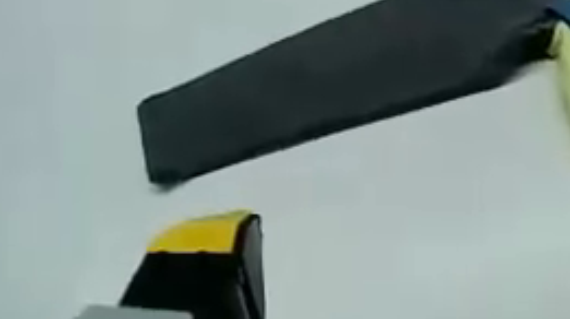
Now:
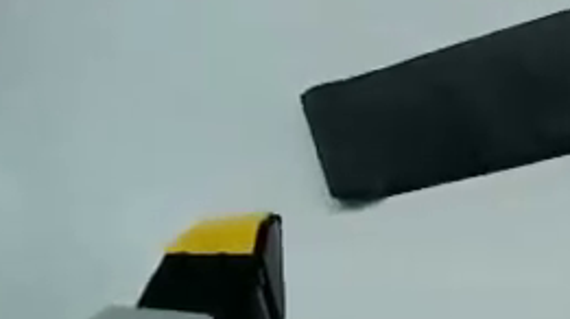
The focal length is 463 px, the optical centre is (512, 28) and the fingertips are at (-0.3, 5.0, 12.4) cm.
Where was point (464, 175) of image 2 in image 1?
[248, 157]
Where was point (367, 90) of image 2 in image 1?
[189, 94]
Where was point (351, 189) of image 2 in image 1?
[167, 174]
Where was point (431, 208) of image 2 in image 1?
[222, 185]
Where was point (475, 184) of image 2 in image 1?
[259, 164]
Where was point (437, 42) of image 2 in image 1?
[249, 48]
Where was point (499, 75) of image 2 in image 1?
[284, 73]
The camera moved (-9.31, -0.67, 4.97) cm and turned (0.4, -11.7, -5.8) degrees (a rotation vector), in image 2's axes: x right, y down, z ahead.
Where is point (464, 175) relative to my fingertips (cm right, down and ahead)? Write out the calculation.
Same point in image 1: (248, 157)
Lens distortion: too large to triangulate
Estimated depth ≈ 22.0 cm
Right of the camera ≈ -2.4 cm
Down from the camera ≈ 7.3 cm
From the fingertips = (right, down, depth) - fingertips = (-2.4, 7.3, 22.0) - (-0.3, 5.0, 12.4) = (-2.1, 2.3, 9.6) cm
Between the fingers? no
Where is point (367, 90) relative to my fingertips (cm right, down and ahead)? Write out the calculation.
Same point in image 1: (189, 94)
Lens distortion: too large to triangulate
Estimated depth ≈ 26.7 cm
Right of the camera ≈ -8.7 cm
Down from the camera ≈ 3.7 cm
From the fingertips = (right, down, depth) - fingertips = (-8.7, 3.7, 26.7) - (-0.3, 5.0, 12.4) = (-8.4, -1.3, 14.3) cm
Between the fingers? no
